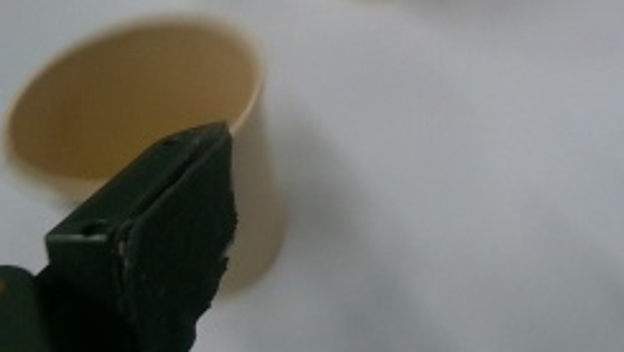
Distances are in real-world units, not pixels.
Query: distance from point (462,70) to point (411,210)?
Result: approximately 90 mm
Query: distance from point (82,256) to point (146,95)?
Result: approximately 145 mm
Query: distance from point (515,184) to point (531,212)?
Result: approximately 15 mm
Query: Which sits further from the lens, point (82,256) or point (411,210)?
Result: point (411,210)
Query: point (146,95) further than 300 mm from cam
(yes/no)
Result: no
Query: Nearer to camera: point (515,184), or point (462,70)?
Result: point (515,184)
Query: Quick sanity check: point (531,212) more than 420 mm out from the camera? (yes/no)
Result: no
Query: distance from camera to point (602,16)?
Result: approximately 284 mm
